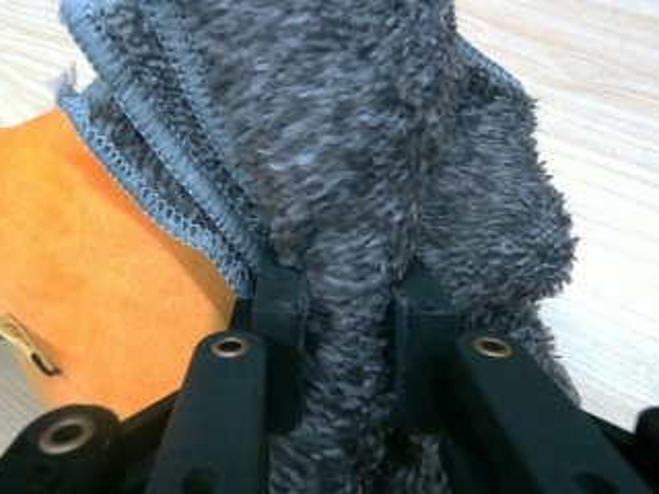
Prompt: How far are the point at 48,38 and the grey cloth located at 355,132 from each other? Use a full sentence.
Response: The straight-line distance between the point at 48,38 and the grey cloth located at 355,132 is 11.5 inches.

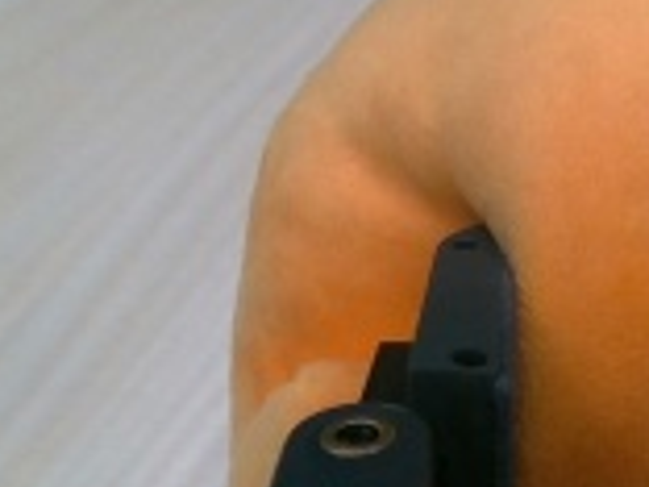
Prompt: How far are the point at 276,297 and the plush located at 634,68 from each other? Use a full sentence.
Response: The straight-line distance between the point at 276,297 and the plush located at 634,68 is 2.5 inches.

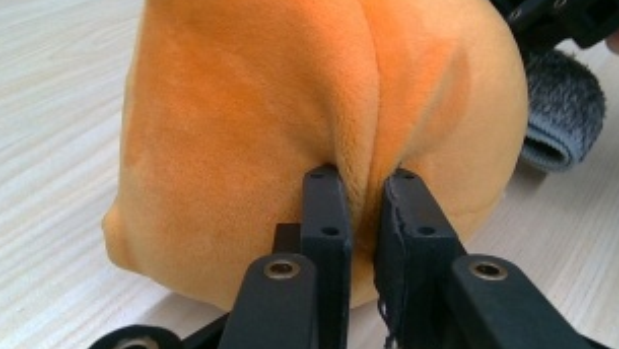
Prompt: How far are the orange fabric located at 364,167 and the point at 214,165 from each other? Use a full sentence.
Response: The straight-line distance between the orange fabric located at 364,167 and the point at 214,165 is 1.3 inches.

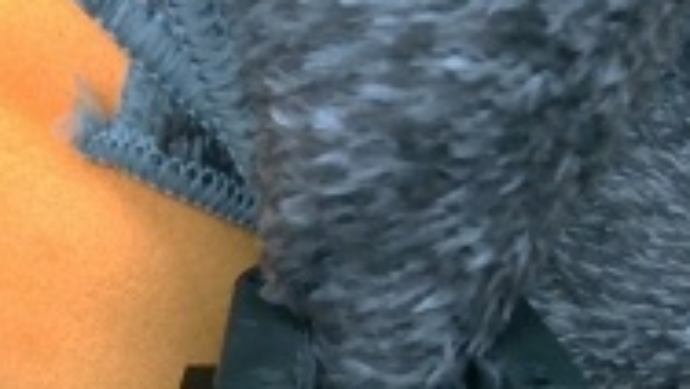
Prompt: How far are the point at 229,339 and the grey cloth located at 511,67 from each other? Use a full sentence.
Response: The straight-line distance between the point at 229,339 and the grey cloth located at 511,67 is 1.5 inches.

